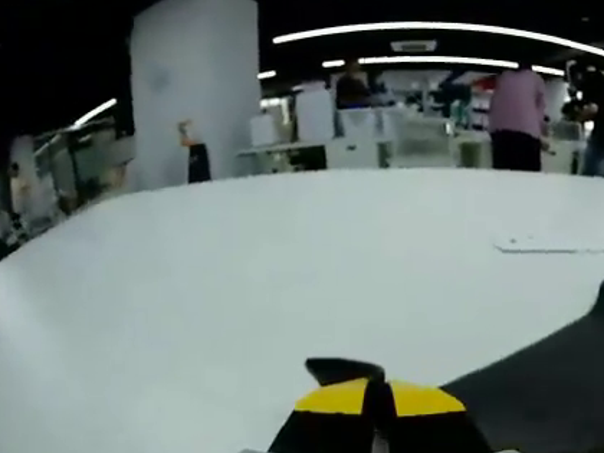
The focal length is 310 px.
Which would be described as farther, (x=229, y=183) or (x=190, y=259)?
(x=229, y=183)

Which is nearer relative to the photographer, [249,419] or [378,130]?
[249,419]

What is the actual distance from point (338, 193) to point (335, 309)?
17.55 inches

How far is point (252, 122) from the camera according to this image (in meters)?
2.45

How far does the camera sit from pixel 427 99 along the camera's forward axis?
5328mm

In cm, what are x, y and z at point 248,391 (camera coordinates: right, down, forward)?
(-4.7, 12.2, 20.7)

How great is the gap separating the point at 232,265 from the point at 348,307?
0.651 feet

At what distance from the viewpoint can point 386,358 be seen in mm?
217

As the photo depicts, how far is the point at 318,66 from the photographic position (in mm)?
5149

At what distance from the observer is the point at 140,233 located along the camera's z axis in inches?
26.20

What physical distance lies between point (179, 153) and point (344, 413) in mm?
2771

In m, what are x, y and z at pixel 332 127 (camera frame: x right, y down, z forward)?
(0.215, -0.776, 2.301)

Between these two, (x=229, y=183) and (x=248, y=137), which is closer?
(x=229, y=183)

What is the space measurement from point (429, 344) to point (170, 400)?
221mm

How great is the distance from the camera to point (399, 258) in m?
0.37

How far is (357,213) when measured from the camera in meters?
0.55

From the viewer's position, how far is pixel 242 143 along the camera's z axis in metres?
2.88

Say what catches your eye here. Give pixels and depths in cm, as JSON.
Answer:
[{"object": "grey sleeve", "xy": [558, 383], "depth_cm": 13.5}]
